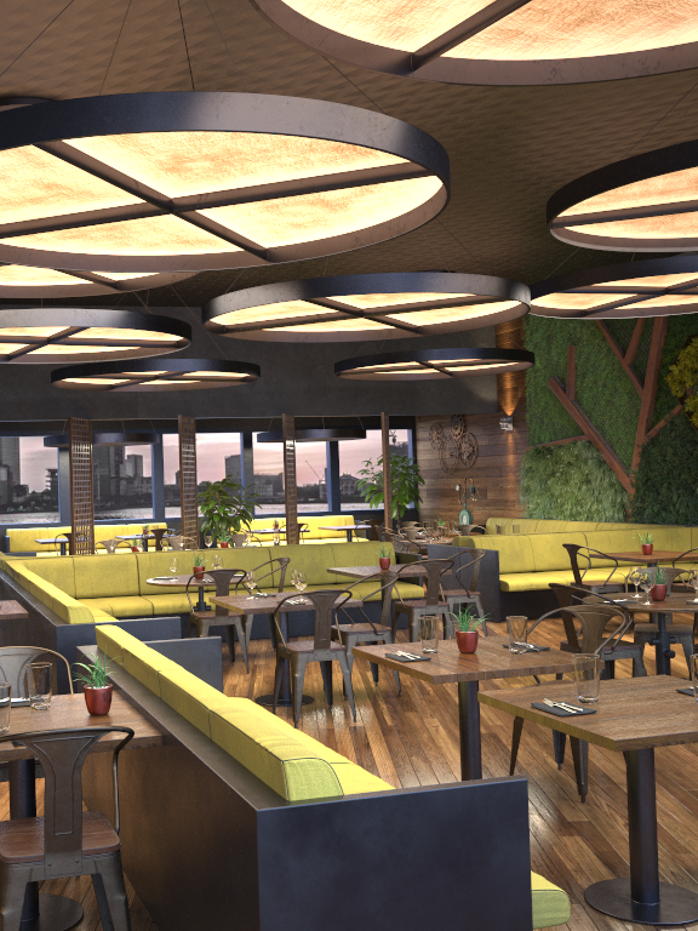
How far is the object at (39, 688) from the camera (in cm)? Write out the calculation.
Endpoints: (38, 662), (39, 710)
Actual size: about 19.3 cm
Size in the image = sqrt((39 - 38)^2 + (710 - 662)^2) = 48 px
Focal length: about 1070 px
Distance from the camera = focal length * actual size / size in the image = 1070 * 19.3 / 48 = 430.2 cm
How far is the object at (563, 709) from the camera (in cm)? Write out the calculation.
Endpoints: (531, 702), (591, 714)
Actual size: about 23.0 cm
Size in the image = sqrt((591 - 531)^2 + (714 - 702)^2) = 61 px
Distance from the camera = focal length * actual size / size in the image = 1070 * 23.0 / 61 = 403.4 cm
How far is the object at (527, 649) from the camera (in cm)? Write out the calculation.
Endpoints: (504, 648), (548, 647)
Actual size: about 22.4 cm
Size in the image = sqrt((548 - 504)^2 + (648 - 647)^2) = 44 px
Distance from the camera = focal length * actual size / size in the image = 1070 * 22.4 / 44 = 544.7 cm
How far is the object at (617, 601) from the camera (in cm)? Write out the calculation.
Endpoints: (603, 601), (636, 601)
Actual size: about 21.9 cm
Size in the image = 636 - 603 = 33 px
Distance from the camera = focal length * actual size / size in the image = 1070 * 21.9 / 33 = 710.1 cm
